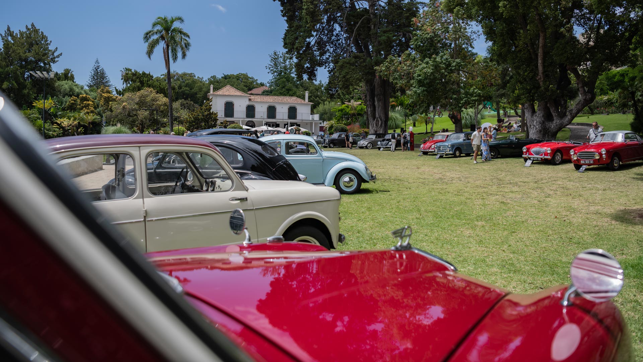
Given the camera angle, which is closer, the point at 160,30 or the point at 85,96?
the point at 160,30

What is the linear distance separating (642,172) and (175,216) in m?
15.8

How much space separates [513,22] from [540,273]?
23.0 metres

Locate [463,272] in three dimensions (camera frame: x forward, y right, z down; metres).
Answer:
(5.22, 1.78, 1.14)

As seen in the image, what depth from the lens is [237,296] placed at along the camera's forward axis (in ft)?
4.74

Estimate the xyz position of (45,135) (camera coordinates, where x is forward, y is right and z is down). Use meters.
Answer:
(15.68, -10.38, -1.71)

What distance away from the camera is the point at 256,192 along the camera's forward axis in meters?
4.46

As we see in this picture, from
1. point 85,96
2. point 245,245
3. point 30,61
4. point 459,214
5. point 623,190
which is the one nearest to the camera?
point 245,245

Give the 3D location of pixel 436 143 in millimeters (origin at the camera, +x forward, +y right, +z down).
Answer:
(24031, 6647, -2132)

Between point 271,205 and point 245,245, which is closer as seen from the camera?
point 245,245

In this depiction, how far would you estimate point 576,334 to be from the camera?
3.97 ft

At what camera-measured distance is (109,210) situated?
3.54m

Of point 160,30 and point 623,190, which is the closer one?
point 623,190

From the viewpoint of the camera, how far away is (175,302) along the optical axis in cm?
51

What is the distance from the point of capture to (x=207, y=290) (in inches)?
58.3

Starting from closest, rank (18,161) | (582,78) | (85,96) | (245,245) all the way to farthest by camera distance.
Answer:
(18,161), (245,245), (582,78), (85,96)

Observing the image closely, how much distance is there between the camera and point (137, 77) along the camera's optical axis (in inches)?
2670

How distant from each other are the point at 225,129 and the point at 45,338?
14.8 meters

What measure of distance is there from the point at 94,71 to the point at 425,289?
5.46 feet

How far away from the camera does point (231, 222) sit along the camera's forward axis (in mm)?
2732

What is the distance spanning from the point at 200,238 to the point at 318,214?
1463mm

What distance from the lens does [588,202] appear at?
9.70 m

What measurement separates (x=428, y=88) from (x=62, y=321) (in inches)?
1246
